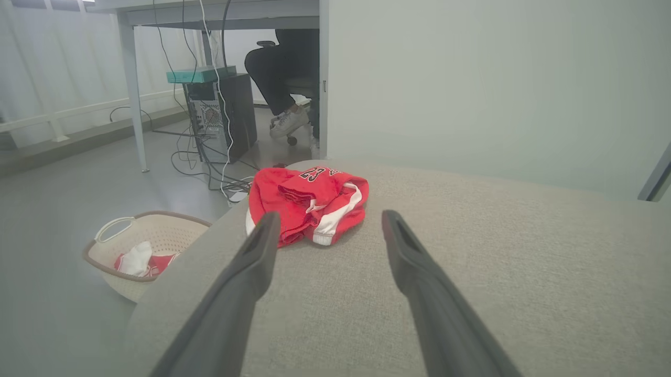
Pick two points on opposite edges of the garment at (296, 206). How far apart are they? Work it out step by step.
Real span ≈ 17.4 cm
Endpoints: (248, 208), (364, 205)
Span in the image = sqrt((364 - 248)^2 + (208 - 205)^2) = 116 px
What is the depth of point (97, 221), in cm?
105.3
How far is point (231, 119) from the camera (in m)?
1.494
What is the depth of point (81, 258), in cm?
85.3
